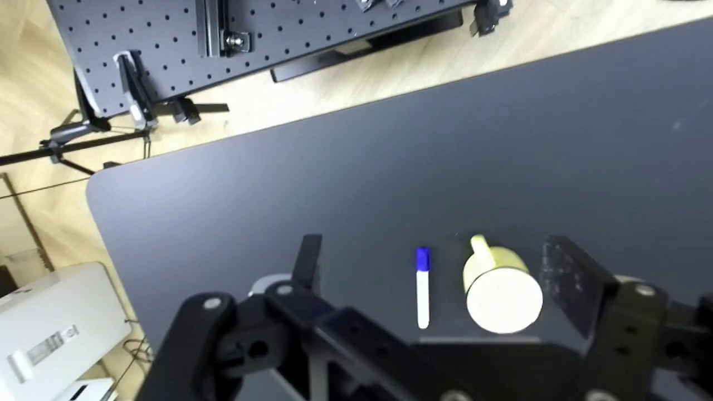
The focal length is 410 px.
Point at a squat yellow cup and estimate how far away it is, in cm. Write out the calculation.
Pixel: (502, 293)
Edges: (472, 254), (524, 328)
Span in the image = √((524 - 472)² + (328 - 254)²) = 90 px
Physical span ≈ 11.5 cm
Distance = focal length × physical span / span in the image = 410 × 11.5 / 90 = 52.4 cm
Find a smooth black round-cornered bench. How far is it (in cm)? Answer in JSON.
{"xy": [434, 172], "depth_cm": 57.3}
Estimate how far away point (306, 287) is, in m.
0.123
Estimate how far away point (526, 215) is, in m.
0.572
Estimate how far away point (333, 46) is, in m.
0.558
